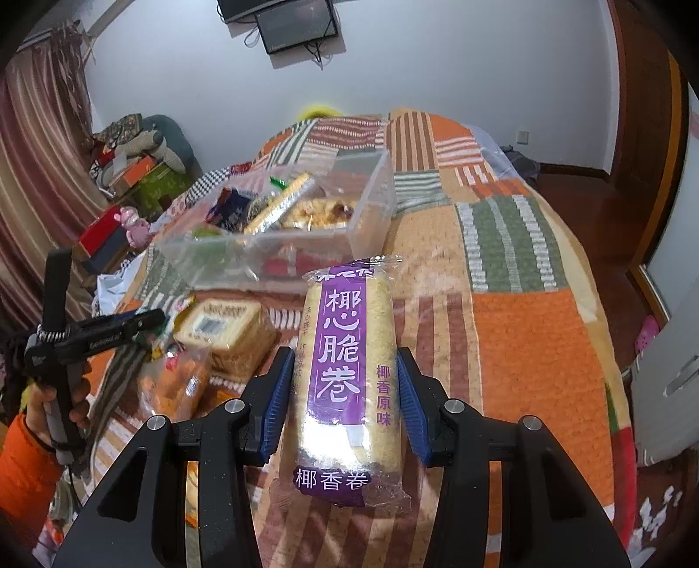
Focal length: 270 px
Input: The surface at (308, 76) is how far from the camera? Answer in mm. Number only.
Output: 1135
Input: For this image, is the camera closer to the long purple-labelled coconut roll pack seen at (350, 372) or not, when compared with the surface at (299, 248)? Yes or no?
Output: yes
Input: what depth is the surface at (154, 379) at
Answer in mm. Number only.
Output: 160
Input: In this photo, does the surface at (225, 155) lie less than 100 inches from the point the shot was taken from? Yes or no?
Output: yes
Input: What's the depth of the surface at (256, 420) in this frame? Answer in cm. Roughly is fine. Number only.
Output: 7
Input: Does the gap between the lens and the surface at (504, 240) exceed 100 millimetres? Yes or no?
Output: yes
